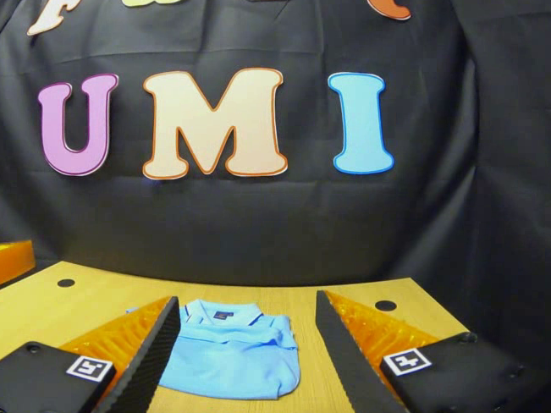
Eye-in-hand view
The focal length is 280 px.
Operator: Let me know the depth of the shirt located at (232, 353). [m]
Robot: It's 0.412 metres away.
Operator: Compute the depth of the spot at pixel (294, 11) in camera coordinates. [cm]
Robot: It's about 59.2 centimetres away.
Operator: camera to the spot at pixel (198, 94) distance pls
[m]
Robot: Maybe 0.590 metres.
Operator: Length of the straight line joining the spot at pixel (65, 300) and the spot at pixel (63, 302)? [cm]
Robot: Straight line: 1.3 centimetres.
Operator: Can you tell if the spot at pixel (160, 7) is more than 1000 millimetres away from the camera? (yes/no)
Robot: No
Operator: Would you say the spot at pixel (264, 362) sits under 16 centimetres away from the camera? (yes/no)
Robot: No
